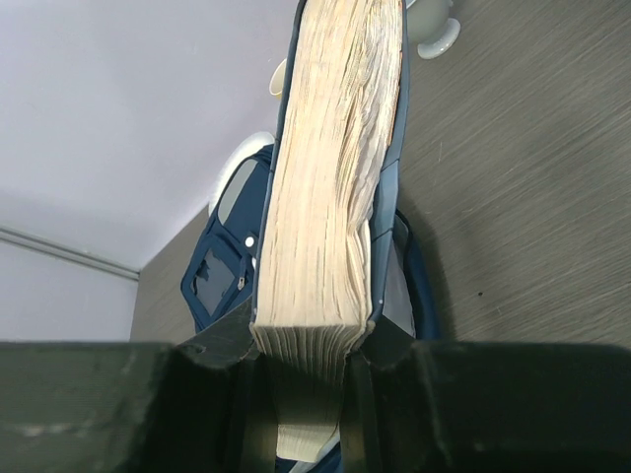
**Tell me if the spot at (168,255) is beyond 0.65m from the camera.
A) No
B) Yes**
B)

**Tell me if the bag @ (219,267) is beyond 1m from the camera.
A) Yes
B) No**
B)

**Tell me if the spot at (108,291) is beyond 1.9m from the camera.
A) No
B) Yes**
A)

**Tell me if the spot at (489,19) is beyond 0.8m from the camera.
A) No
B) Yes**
A)

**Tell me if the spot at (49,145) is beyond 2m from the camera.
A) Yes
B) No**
B)

